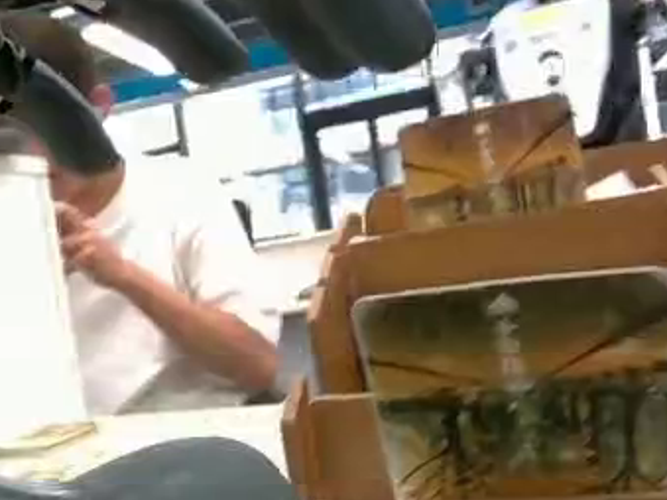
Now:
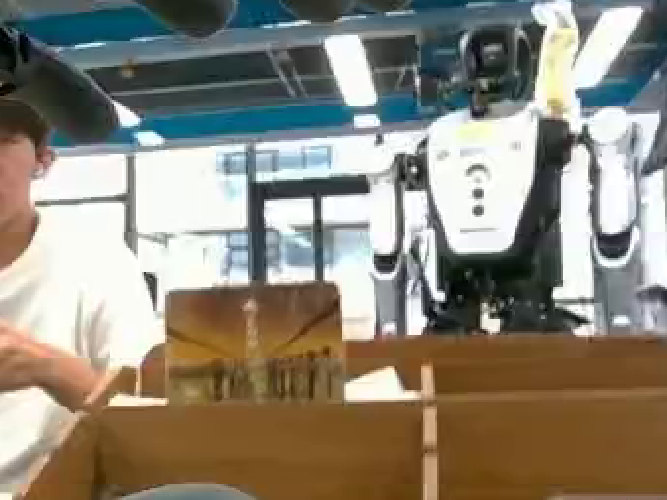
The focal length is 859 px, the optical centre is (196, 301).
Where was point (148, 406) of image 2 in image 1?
[392, 237]
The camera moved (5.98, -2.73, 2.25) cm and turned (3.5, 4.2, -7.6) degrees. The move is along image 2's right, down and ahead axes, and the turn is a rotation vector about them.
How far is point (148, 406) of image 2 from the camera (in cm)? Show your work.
Same point in image 1: (392, 237)
Lens distortion: small
With the camera's turn undone = (392, 237) rotated by (-3.5, -4.2, 7.6) degrees = (330, 312)
Disparity in x = 330 - 148 = 182 px
Pixels from centre = 330 - 196 = 134 px
Depth = (focal length * move right - pixels from centre * move ahead) / disparity = (859 * 5.98 - 134 * 2.25) / 182 = (5136.82 - 301.5) / 182 = 4835.32 / 182 = 26.6 cm
